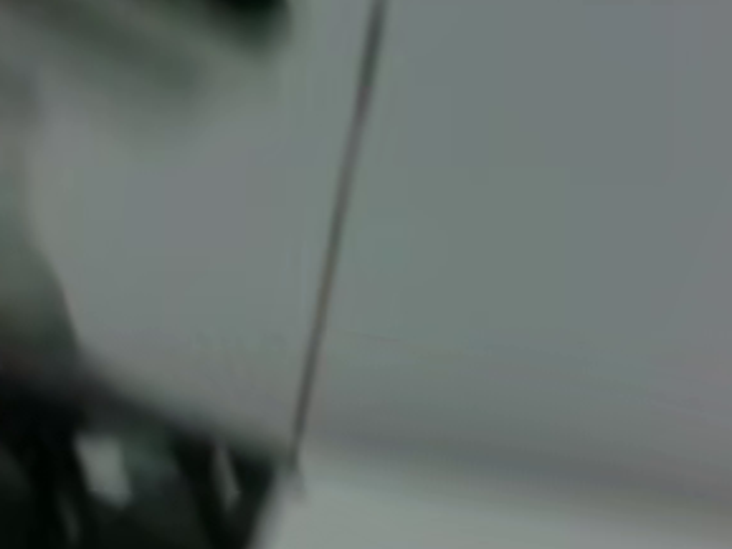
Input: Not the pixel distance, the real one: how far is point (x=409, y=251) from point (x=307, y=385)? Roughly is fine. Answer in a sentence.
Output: Point (x=409, y=251) and point (x=307, y=385) sit about 87 mm from each other.
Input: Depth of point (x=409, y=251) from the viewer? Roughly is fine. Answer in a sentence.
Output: Along the camera's viewing axis, point (x=409, y=251) is 744 mm out.
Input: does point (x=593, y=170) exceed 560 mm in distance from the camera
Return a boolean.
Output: true
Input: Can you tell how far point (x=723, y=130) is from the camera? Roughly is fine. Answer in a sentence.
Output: The range from the camera to point (x=723, y=130) is 721 mm.
